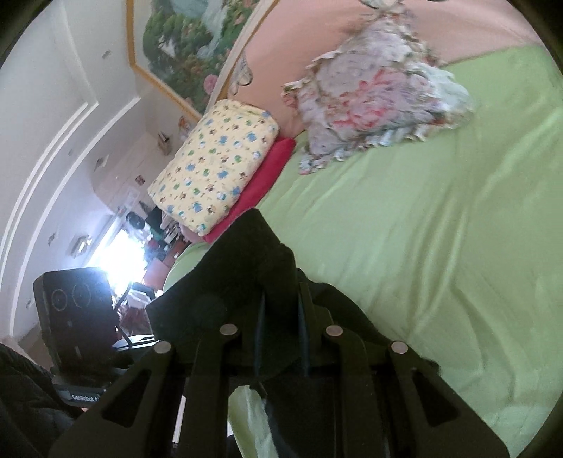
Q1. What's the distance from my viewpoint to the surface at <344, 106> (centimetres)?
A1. About 38cm.

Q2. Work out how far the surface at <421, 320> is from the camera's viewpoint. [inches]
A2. About 6in.

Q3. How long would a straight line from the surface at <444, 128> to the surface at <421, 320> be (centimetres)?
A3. About 29cm.

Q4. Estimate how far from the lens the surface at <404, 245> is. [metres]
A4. About 0.22m.

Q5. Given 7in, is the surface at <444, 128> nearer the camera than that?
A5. No.

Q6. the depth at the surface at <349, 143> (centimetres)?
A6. About 43cm.

